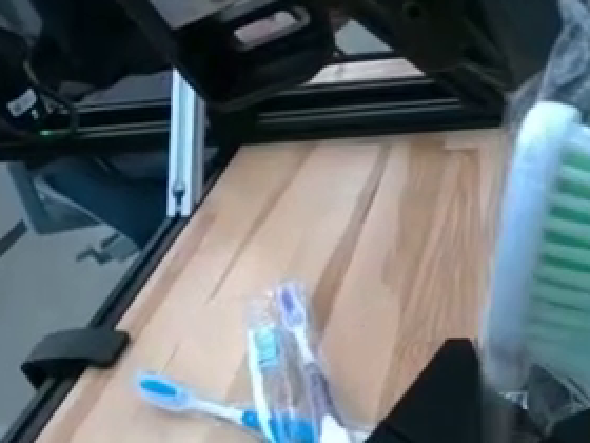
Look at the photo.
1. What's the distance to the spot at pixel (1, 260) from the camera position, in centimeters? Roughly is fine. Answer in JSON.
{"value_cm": 234}
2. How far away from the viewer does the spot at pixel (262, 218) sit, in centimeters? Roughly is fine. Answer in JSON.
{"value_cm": 53}
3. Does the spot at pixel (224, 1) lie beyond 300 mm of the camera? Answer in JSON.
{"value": false}
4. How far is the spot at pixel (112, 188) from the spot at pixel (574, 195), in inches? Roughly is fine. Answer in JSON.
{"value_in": 50}
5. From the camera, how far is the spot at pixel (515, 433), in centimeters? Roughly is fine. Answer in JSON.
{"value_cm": 8}
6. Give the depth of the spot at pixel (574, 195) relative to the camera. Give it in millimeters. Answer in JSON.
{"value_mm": 68}
